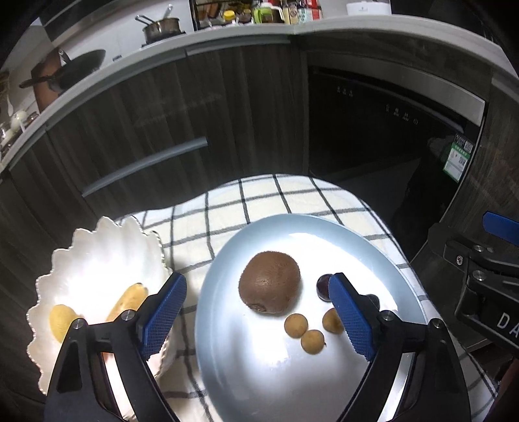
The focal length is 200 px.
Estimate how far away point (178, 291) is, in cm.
9.5
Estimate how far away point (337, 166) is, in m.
0.658
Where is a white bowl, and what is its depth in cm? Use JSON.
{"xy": [97, 253], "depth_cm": 24.1}
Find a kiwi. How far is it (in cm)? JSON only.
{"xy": [269, 281], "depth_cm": 17.1}
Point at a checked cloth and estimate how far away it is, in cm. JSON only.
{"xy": [259, 198], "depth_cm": 32.3}
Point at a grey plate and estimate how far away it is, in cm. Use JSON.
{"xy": [292, 383], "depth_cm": 14.0}
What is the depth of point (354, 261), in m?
0.214
